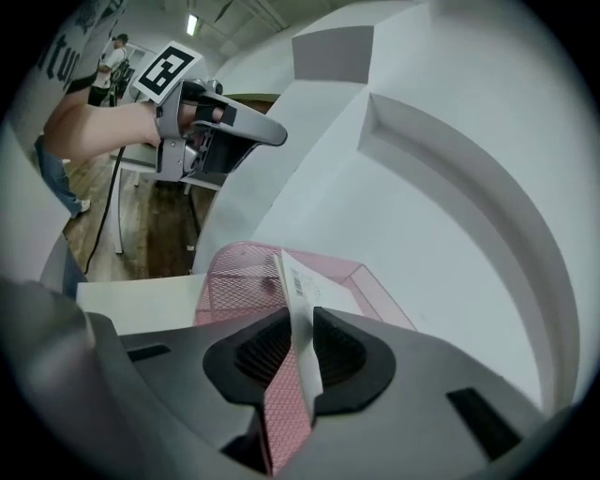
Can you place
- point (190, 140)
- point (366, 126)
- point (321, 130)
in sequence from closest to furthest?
point (190, 140) → point (321, 130) → point (366, 126)

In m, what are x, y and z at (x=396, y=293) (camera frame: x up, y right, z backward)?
(-0.185, 0.314, -0.405)

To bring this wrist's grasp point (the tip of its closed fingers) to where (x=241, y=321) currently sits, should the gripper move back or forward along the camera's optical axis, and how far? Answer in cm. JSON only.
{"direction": "back", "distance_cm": 2.7}

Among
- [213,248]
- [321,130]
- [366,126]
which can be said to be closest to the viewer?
[321,130]

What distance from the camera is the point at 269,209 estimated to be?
456mm

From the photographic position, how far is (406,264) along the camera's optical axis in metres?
0.395

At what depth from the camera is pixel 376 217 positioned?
453mm

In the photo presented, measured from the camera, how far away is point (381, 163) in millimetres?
444

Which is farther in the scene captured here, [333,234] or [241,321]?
[333,234]

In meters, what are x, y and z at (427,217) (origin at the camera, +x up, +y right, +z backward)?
(0.070, 0.403, -0.362)

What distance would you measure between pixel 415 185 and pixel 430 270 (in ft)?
0.930

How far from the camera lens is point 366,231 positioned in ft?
1.543

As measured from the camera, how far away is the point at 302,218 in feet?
1.992

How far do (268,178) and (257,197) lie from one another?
0.259 ft

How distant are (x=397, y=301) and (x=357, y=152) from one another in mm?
571

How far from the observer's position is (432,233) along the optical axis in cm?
35.3

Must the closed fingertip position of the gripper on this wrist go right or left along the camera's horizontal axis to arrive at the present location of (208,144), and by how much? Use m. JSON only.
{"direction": "left", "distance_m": 0.118}

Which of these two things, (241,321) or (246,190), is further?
(246,190)

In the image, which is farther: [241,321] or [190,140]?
[190,140]

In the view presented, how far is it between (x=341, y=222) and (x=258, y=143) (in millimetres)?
417

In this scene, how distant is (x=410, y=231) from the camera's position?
39.3cm

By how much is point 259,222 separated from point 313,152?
0.951ft

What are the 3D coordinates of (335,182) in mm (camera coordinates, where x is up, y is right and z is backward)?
(227, 133, -538)

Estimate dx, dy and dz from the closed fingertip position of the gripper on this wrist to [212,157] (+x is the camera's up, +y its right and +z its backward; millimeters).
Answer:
(167, -118, -54)

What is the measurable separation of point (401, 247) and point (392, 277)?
104 millimetres

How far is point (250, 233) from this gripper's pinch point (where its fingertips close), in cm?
43.6

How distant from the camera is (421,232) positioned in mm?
373
